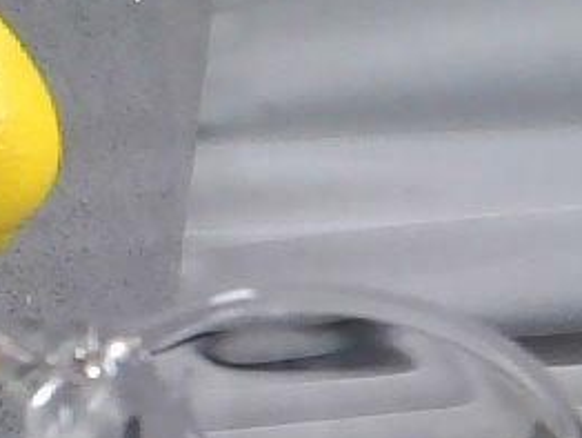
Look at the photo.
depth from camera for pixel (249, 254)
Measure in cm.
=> 73.6
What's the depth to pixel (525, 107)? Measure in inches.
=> 30.8
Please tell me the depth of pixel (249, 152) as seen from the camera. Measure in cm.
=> 79.8
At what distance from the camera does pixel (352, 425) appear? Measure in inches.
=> 4.4
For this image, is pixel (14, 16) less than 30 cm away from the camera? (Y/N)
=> N
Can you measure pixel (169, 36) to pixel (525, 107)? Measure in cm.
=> 25.8
